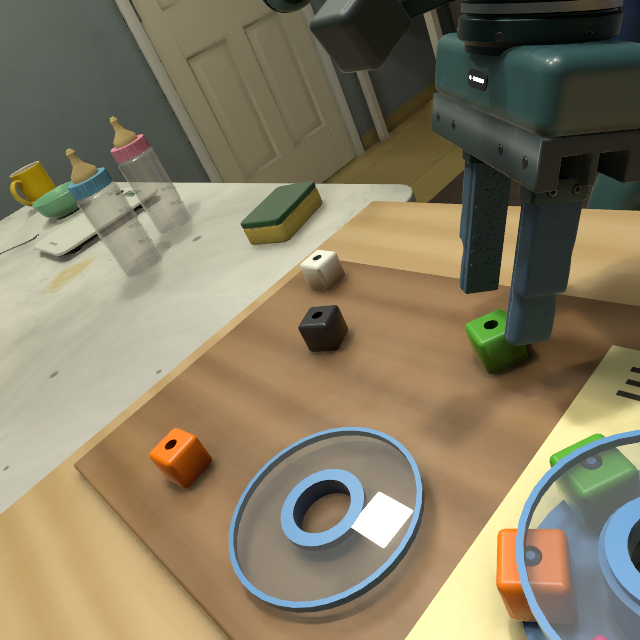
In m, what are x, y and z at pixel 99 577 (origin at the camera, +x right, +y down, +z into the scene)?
(-0.123, 0.144, 0.323)

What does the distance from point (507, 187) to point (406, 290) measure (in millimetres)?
131

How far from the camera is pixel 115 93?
2256 millimetres

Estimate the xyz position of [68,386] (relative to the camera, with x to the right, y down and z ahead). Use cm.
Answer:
(-26.7, 7.1, 61.5)

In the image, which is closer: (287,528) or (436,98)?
(287,528)

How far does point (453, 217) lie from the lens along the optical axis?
1.623 feet

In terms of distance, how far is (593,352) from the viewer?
30.2cm

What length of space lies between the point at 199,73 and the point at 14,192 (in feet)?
4.350

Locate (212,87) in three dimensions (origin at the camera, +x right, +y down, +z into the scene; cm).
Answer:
(-46.7, -100.9, 251.3)

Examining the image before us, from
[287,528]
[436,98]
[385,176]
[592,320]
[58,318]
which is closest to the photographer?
[287,528]

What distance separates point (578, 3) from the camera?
21.0 centimetres

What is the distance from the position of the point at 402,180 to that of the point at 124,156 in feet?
6.431

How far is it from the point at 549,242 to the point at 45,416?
1.700ft

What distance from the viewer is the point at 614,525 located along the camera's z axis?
7.57 inches

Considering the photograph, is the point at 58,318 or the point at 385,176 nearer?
the point at 58,318

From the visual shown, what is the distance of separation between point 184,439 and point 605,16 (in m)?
0.289

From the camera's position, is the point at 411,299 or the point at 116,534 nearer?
the point at 116,534

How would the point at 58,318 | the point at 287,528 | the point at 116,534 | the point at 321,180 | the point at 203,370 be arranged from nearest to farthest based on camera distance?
1. the point at 287,528
2. the point at 116,534
3. the point at 203,370
4. the point at 58,318
5. the point at 321,180

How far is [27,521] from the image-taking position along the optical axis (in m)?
0.389

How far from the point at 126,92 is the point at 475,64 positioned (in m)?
2.333

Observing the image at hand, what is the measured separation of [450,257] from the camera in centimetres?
44.6

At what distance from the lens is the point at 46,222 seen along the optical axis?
1304mm

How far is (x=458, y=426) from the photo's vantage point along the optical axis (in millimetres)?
298
